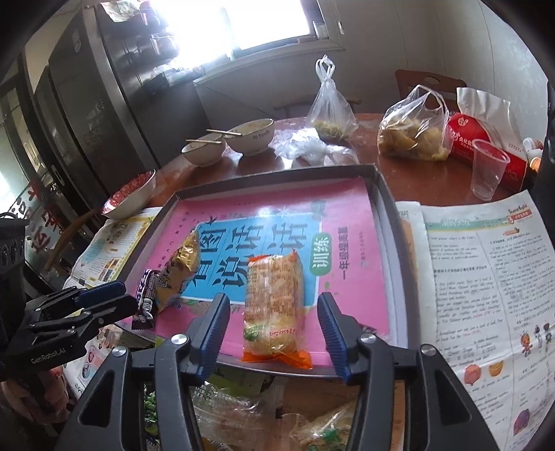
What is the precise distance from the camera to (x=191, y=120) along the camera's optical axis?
40.62 inches

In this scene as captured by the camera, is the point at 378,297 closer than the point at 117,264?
Yes

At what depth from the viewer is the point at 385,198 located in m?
0.197

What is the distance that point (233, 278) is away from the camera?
0.205 m

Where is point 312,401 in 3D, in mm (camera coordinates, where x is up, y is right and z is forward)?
(-116, 27, 122)

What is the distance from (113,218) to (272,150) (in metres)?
0.398

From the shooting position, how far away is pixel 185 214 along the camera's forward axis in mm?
306

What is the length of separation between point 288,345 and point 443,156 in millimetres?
374

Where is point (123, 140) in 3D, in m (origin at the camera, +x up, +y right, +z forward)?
(0.447, -0.664, 0.673)

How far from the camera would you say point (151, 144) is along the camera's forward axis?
0.786m

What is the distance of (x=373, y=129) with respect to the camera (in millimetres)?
413

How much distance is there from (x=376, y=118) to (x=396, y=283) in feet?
1.730

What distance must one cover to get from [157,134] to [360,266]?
1.047 meters

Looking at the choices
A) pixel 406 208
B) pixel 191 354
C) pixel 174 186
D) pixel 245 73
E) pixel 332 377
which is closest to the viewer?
pixel 191 354

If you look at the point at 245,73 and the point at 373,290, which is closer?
the point at 373,290

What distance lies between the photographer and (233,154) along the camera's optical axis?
1.567 ft

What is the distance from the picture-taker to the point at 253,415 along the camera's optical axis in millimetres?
101
